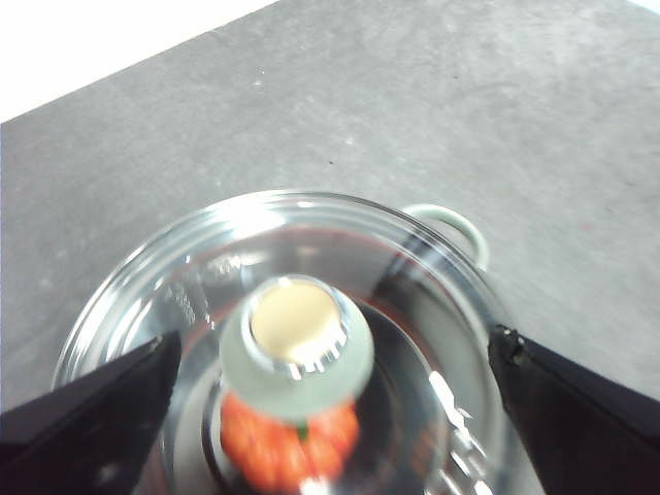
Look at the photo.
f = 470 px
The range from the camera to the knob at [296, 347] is 20cm.
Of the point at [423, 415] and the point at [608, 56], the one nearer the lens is the point at [423, 415].
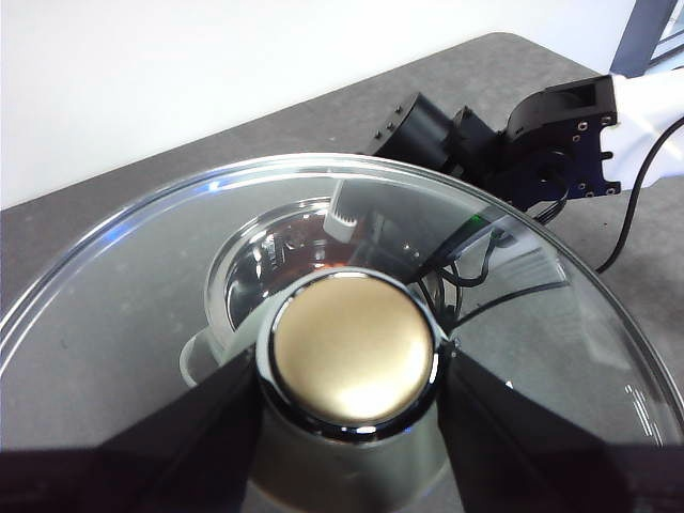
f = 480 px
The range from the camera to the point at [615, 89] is 33cm.
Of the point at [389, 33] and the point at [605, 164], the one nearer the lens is the point at [605, 164].
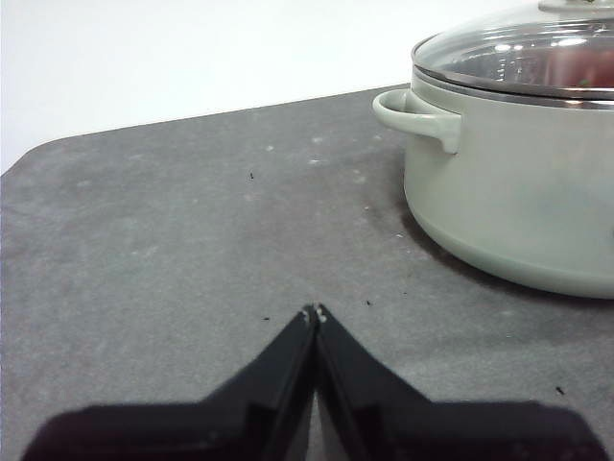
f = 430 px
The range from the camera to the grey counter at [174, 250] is 39cm.
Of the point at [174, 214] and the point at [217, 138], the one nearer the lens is the point at [174, 214].
